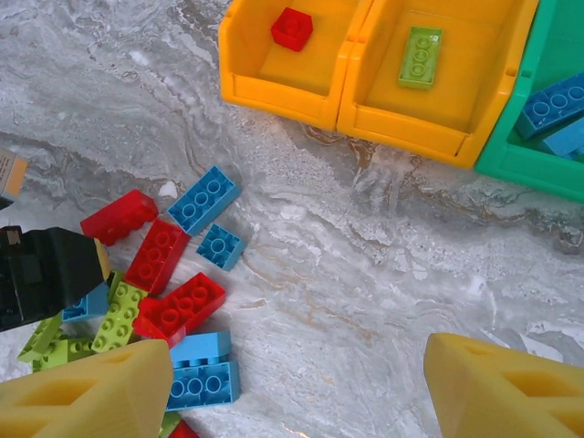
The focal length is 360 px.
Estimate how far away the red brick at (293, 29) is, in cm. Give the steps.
Real span ≈ 3.8 cm
Endpoints: (276, 21), (309, 37)
Span in the image = sqrt((309 - 276)^2 + (37 - 21)^2) = 37 px
Depth = focal length * real span / span in the image = 360 * 3.8 / 37 = 37.0 cm
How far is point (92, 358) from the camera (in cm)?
7.9
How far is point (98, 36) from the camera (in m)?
0.441
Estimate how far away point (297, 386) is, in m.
0.298
